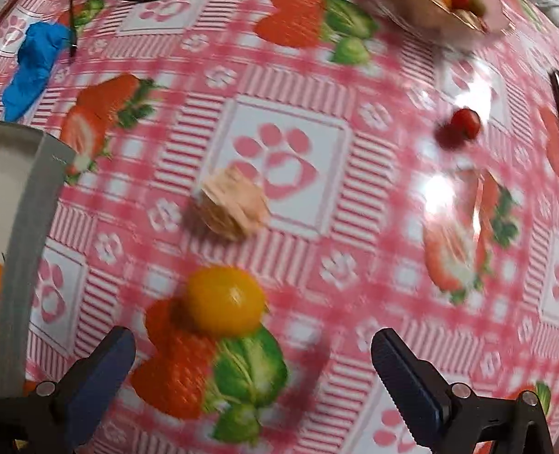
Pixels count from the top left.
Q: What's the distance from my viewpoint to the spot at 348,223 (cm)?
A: about 14.5 cm
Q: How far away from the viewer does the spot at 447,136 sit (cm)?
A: about 15.3 cm
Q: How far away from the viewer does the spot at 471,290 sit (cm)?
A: about 13.9 cm
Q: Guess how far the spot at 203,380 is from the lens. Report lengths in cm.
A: about 13.4 cm
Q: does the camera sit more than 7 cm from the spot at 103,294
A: yes
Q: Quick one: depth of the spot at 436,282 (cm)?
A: about 14.0 cm
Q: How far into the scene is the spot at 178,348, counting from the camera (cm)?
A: about 13.6 cm
